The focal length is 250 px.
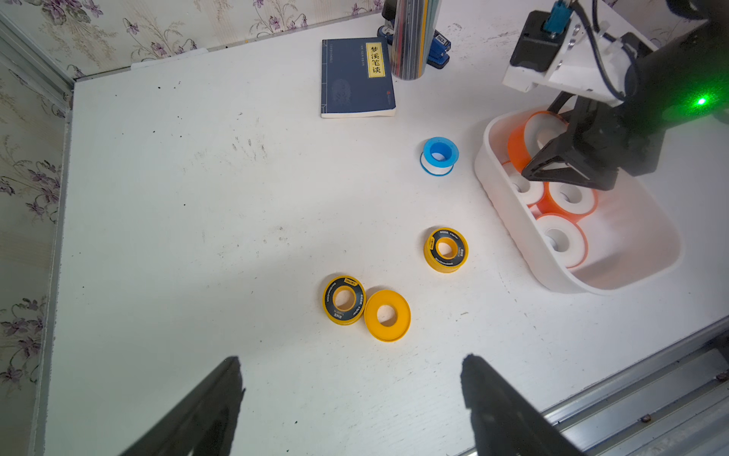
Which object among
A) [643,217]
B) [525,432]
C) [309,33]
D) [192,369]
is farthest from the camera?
[309,33]

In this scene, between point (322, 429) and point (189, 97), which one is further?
point (189, 97)

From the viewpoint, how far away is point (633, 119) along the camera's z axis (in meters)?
0.21

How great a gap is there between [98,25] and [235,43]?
22.0cm

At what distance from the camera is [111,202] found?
0.38 meters

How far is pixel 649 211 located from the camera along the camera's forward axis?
1.027 feet

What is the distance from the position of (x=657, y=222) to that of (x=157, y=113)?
29.46 inches

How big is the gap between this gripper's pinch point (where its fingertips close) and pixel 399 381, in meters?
0.24

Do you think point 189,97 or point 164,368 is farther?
point 189,97

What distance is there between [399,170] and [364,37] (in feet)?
1.02

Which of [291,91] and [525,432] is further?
[291,91]

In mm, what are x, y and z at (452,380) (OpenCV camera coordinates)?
(107, 169, 296)

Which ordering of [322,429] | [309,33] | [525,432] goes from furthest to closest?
1. [309,33]
2. [322,429]
3. [525,432]

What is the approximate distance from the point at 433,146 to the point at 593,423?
14.60 inches

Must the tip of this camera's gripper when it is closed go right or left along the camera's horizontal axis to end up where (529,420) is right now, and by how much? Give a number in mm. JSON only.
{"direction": "right", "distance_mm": 42}

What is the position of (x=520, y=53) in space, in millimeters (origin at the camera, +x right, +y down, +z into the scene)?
(134, -135, 214)

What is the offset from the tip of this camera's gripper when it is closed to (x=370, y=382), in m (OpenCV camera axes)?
(0.011, 0.120, 0.200)

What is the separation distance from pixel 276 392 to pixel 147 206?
313mm

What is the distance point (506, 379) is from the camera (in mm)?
297

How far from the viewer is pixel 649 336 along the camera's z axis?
0.32 meters

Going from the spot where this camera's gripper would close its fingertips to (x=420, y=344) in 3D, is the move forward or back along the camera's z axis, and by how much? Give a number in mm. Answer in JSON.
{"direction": "forward", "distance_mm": 215}

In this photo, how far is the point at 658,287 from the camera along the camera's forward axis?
1.108ft

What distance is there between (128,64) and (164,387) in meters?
0.58

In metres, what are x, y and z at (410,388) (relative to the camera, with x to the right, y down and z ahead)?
(0.057, 0.175, 0.293)

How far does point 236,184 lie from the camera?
393 millimetres

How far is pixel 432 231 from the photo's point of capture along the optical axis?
1.196 ft

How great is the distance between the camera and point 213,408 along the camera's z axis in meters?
0.08
